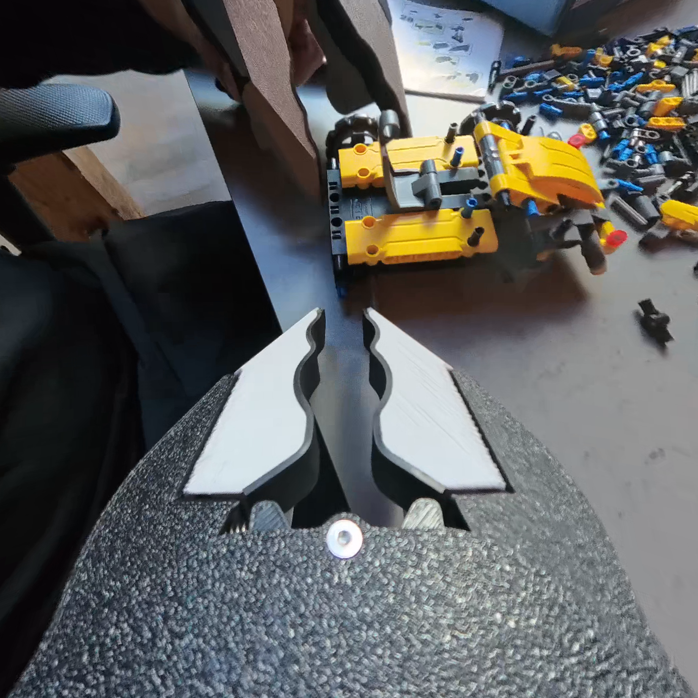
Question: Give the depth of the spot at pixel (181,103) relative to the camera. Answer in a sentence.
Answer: The spot at pixel (181,103) sits about 1358 millimetres away.

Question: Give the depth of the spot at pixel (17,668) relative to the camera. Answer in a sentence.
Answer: The spot at pixel (17,668) sits about 170 millimetres away.

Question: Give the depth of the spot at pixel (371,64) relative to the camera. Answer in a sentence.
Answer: The spot at pixel (371,64) sits about 173 millimetres away.

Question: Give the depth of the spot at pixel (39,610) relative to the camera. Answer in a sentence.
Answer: The spot at pixel (39,610) sits about 174 millimetres away.

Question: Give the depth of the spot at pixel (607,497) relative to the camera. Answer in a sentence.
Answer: The spot at pixel (607,497) sits about 133 millimetres away.

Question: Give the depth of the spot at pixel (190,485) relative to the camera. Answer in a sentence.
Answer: The spot at pixel (190,485) sits about 64 millimetres away.

